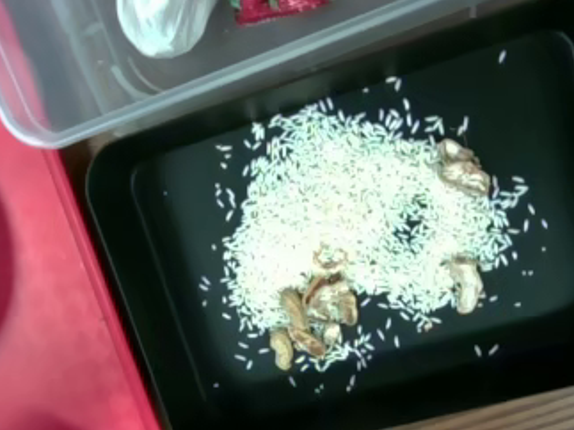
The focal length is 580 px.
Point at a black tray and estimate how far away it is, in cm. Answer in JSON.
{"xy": [553, 102], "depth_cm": 29.7}
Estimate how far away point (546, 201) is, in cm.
30.9
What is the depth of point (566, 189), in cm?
30.6
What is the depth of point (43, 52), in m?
0.283
